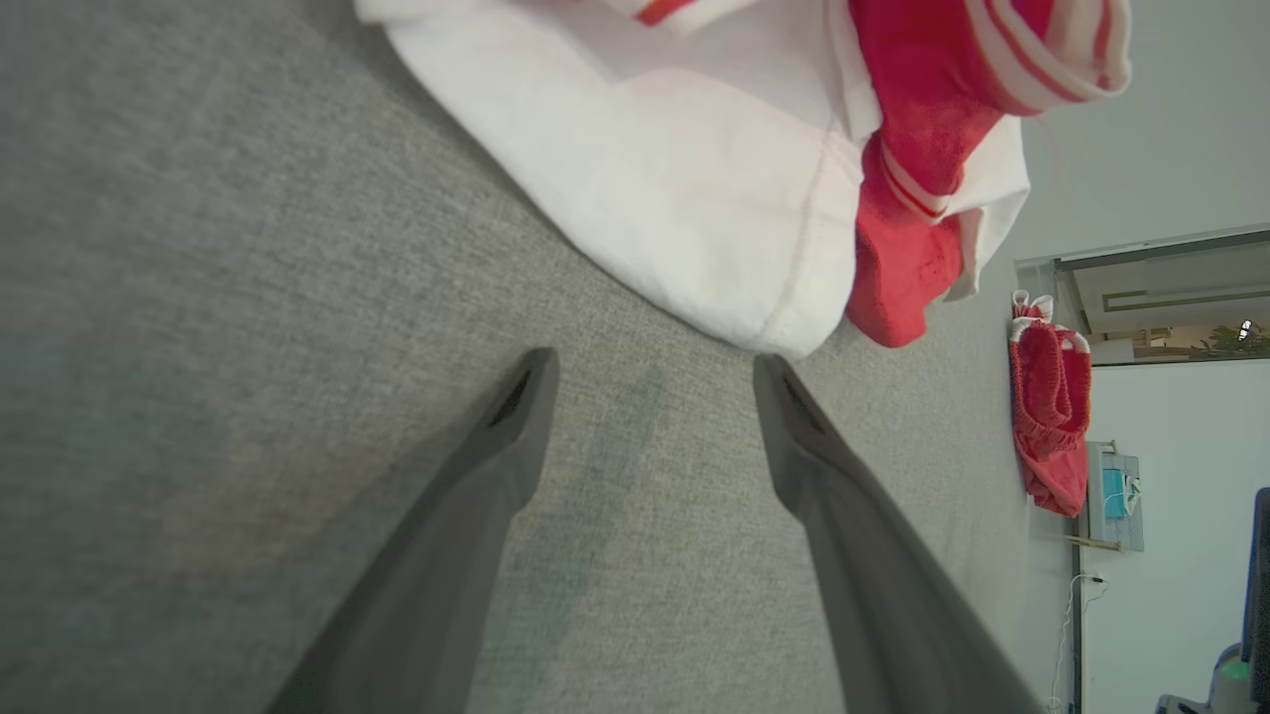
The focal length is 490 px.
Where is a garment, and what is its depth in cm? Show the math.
Location: (1052, 365)
Endpoints: (1013, 405), (1088, 402)
Size in the image = √((1088 - 1013)² + (405 - 402)²) = 75 px
Real size ≈ 5.7 cm
Distance from the camera = focal length · real size / size in the image = 490 · 5.7 / 75 = 37.2 cm
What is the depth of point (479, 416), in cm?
8.7
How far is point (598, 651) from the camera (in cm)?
10.9
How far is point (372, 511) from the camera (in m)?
0.076
